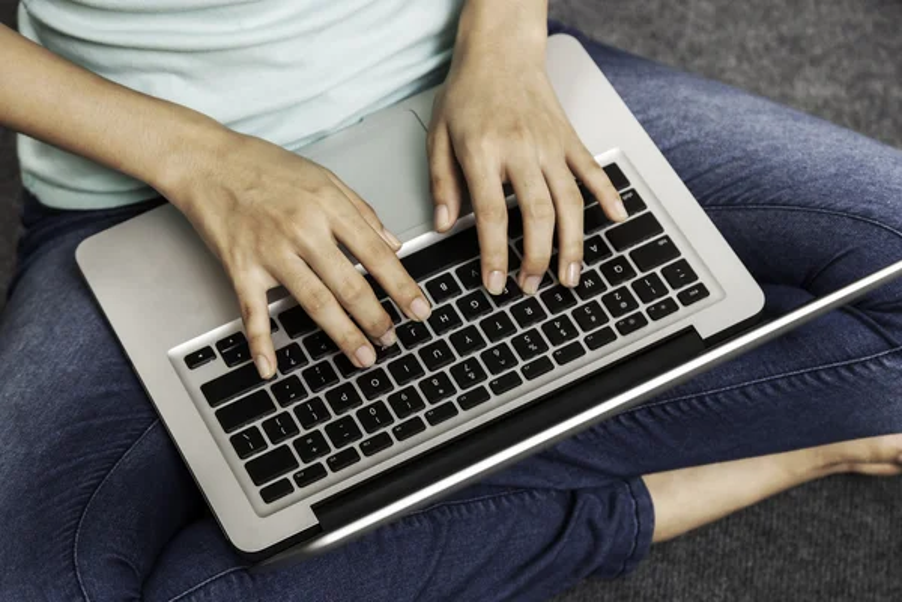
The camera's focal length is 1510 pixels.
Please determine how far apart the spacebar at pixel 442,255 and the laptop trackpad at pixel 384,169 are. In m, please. 0.07 m
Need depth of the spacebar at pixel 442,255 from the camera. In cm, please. 84 cm
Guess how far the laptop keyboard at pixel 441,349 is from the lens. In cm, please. 82 cm
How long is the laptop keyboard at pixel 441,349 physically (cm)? 26 cm
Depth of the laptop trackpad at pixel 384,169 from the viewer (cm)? 87 cm
